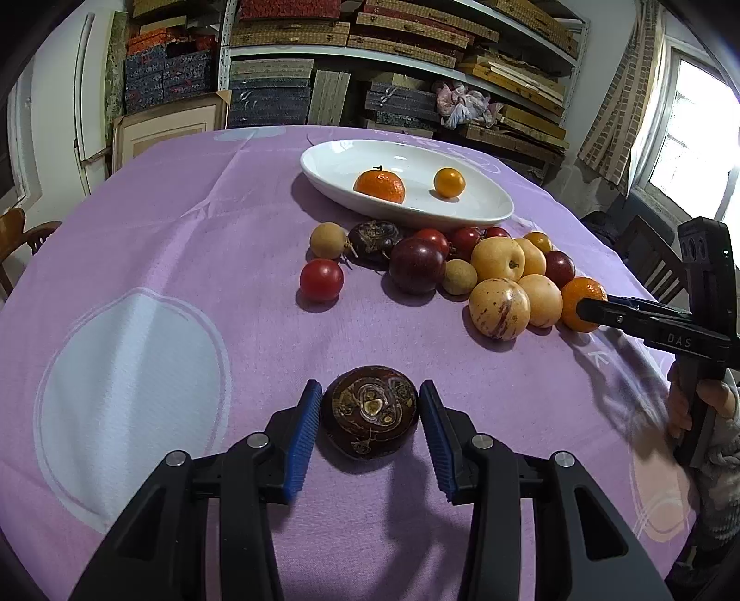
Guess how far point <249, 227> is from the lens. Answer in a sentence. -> Point <249, 227> appears at a camera distance of 0.230 m.
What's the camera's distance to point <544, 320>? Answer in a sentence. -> The camera is separated from point <544, 320> by 0.189 m.
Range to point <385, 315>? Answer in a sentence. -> Relative to the camera, point <385, 315> sits at a depth of 0.184 m.
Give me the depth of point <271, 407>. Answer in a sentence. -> The camera is separated from point <271, 407> by 0.128 m.
